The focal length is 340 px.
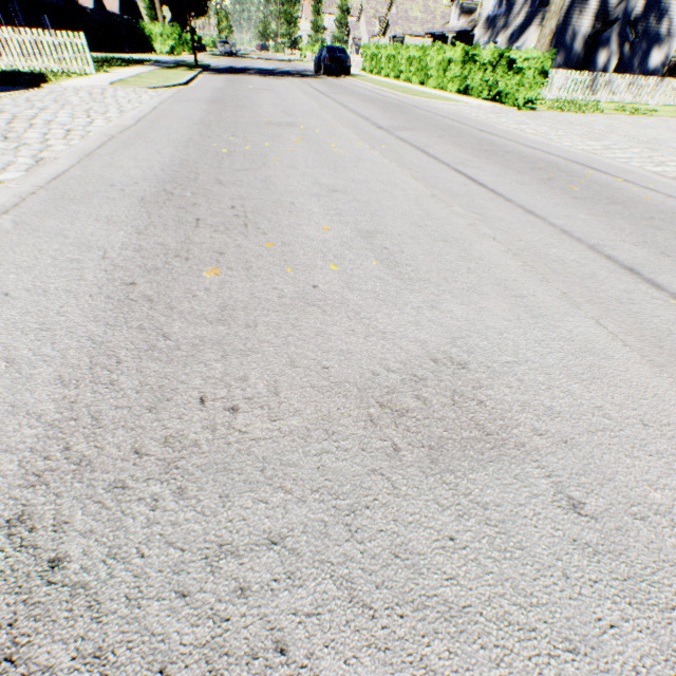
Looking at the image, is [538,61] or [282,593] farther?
[538,61]

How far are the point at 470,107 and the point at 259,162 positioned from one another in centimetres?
1154

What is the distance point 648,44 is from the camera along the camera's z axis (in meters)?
23.6

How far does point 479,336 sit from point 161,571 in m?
1.96

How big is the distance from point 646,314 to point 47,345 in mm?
3908

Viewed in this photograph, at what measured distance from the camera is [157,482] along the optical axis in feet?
4.34

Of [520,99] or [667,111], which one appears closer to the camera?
[520,99]

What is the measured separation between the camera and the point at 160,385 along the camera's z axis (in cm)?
170

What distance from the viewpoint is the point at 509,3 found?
2578cm

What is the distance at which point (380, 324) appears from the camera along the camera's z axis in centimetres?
217

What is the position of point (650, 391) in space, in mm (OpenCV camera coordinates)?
(1717, 293, 1859)

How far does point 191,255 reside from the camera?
2.70 m

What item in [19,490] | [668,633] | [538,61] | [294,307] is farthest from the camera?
[538,61]

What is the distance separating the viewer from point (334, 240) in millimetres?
3076

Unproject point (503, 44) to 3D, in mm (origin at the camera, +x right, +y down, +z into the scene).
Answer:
(12945, -22953, 26469)

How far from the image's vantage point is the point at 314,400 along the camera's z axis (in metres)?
1.68

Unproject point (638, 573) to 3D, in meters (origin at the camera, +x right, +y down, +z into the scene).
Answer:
(1.05, 0.82, 1.18)

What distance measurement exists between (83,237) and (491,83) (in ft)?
55.4

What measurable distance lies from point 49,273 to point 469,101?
16.4m

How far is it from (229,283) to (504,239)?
266 centimetres

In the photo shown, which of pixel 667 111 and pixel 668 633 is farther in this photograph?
pixel 667 111

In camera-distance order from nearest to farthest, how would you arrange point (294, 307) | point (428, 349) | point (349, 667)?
point (349, 667), point (428, 349), point (294, 307)

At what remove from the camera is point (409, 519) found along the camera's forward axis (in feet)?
4.17
